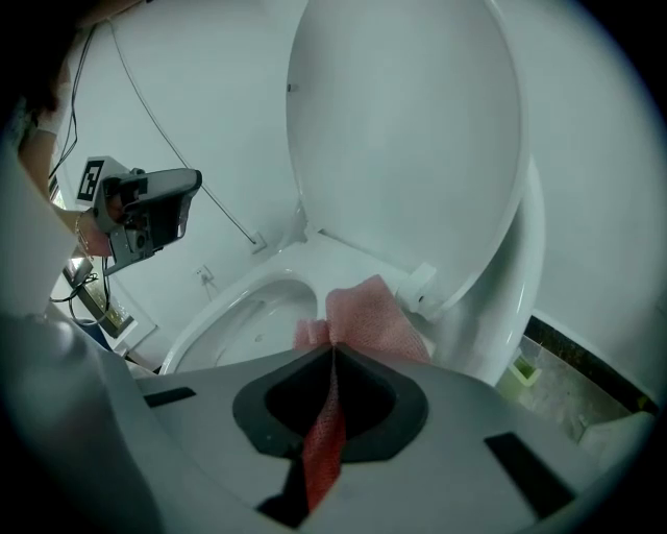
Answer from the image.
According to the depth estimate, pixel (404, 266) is fourteen centimetres from the camera.
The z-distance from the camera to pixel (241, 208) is seventy centimetres.
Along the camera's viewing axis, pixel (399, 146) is ten centimetres out.
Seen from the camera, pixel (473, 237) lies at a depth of seven centimetres.
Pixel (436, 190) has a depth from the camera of nine centimetres.
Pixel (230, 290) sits thirty-one centimetres from the camera.
